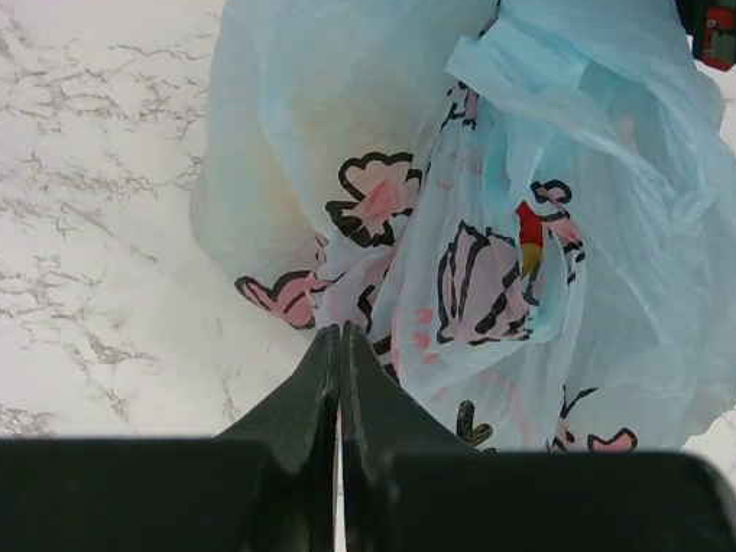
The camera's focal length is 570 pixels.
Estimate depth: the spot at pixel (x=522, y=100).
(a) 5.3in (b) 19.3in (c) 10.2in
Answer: (a)
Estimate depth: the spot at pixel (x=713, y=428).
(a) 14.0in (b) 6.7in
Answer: (a)
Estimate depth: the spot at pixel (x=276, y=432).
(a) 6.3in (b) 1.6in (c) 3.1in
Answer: (c)
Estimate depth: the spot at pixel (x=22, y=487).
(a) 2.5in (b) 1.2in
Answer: (b)
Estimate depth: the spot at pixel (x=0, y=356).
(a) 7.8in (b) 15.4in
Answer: (b)
